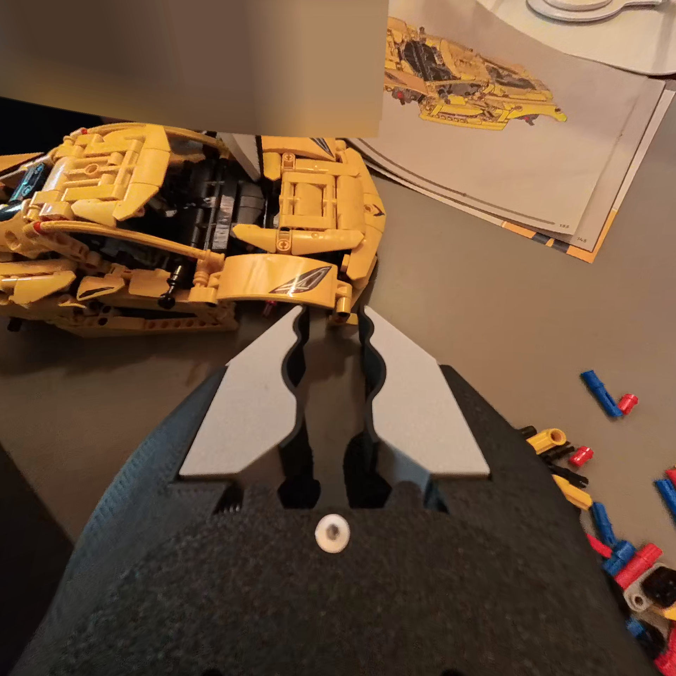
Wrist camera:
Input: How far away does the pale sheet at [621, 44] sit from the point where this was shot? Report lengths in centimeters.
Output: 24.5cm
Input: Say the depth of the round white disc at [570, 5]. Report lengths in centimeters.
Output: 26.0cm
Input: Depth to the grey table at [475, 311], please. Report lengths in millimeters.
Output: 169mm
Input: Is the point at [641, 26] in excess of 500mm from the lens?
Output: nope
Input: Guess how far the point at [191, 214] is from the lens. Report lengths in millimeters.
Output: 149mm
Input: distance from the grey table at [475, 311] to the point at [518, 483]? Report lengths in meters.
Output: 0.126m
